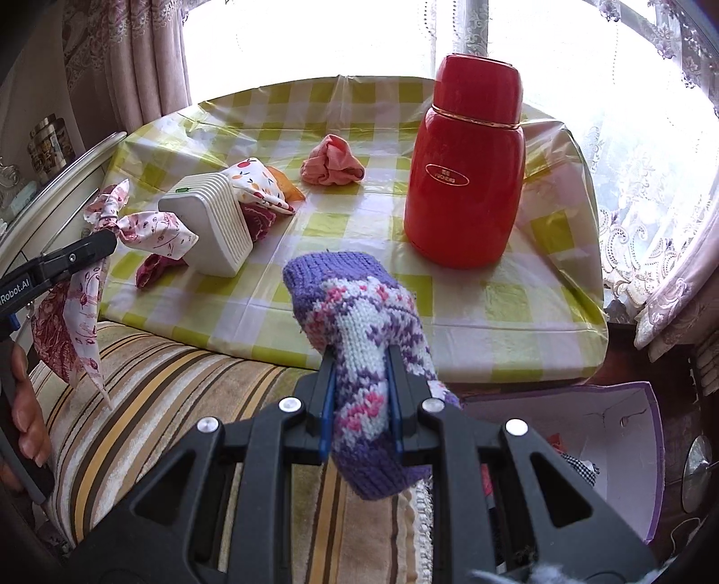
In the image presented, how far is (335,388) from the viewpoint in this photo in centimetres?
9.4

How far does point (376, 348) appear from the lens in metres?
0.103

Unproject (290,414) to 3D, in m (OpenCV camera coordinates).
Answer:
(-0.022, 0.040, 0.074)

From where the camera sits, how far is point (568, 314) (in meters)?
0.252

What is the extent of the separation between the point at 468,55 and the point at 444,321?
0.853ft

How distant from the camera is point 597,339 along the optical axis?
22.4 centimetres

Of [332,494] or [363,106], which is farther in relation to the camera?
[363,106]

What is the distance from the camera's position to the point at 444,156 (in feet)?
0.760

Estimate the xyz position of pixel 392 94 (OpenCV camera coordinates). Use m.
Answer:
(0.068, -0.432, 0.539)

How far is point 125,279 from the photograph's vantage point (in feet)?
1.055

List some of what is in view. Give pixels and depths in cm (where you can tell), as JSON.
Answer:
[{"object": "striped cushion", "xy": [180, 404], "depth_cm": 15.2}, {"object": "fruit-print cloth", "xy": [254, 184], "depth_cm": 29.5}, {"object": "tall red thermos", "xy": [465, 179], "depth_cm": 23.0}, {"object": "open purple-edged box", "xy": [584, 426]}, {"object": "green-checked table", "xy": [472, 310], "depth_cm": 26.8}]

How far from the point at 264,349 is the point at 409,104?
0.591 metres

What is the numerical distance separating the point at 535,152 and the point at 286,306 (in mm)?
400

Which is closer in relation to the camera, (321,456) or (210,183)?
(321,456)

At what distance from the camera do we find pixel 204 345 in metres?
0.250

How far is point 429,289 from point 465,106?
0.189m

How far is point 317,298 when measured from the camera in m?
0.120

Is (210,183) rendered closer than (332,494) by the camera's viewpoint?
No
